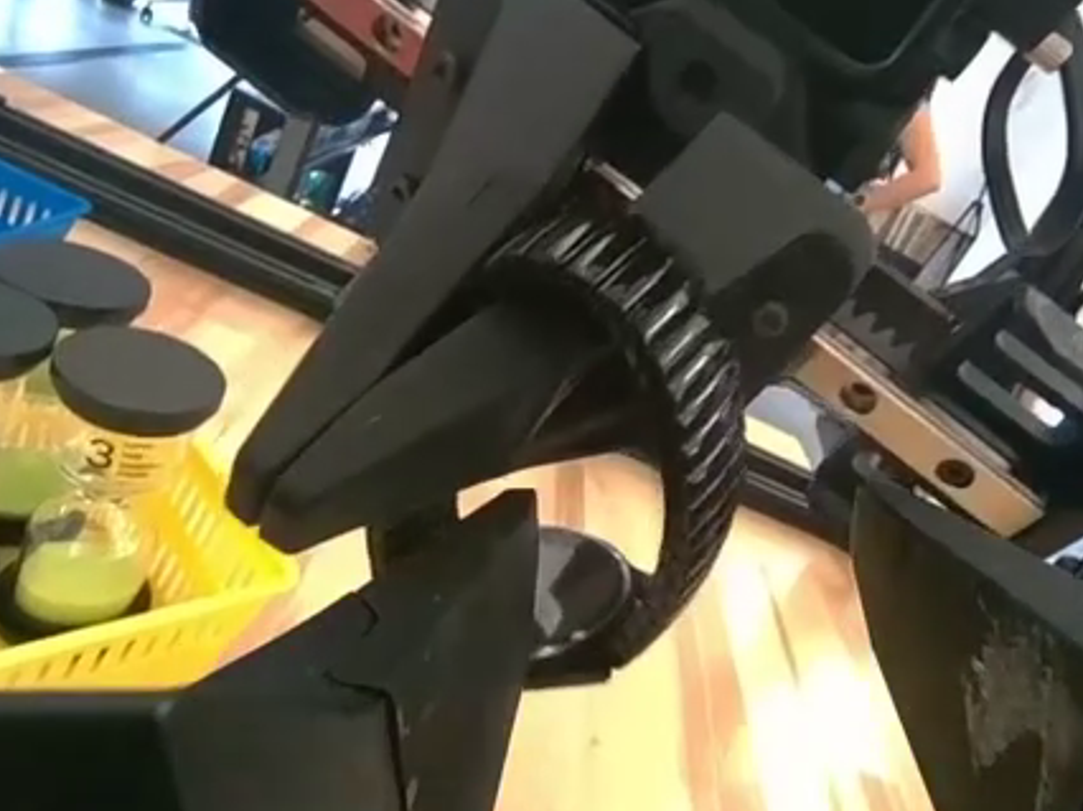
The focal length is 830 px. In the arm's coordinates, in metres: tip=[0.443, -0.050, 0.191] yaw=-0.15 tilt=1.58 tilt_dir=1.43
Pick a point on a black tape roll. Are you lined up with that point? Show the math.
Black tape roll: at (677, 415)
Where the gripper would land if it went straight down: (706, 517)
Gap right in the picture ≈ -0.011 m
Gap up in the picture ≈ -0.003 m
Picture right, in the arm's axes = (cos(yaw), sin(yaw)) = (cos(-0.15), sin(-0.15)) = (0.989, -0.149)
Picture up, in the arm's axes = (-sin(yaw), cos(yaw)) = (0.149, 0.989)
Move = gap right × picture right + gap up × picture up = -0.011 × (0.989, -0.149) + (-0.003) × (0.149, 0.989) = (-0.011, -0.001) m
New position = tip + move = (0.443, -0.050) + (-0.011, -0.001) = (0.432, -0.051) m
Length of the move = √((-0.011)² + (-0.001)²) = 0.011 m
Lined up (within 0.02 m)? 0.011 < 0.02, so yes
